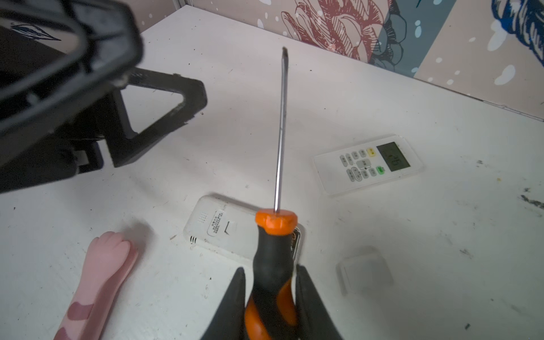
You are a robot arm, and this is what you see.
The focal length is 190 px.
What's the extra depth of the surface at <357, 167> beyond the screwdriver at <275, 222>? 16.5 centimetres
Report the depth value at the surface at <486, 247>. 20.7 centimetres
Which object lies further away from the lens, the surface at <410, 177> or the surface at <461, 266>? the surface at <410, 177>
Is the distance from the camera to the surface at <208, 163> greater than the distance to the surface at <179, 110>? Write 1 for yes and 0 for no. 1
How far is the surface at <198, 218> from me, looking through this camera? 22.7 centimetres
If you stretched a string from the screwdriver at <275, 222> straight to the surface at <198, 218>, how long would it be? 17.4 centimetres
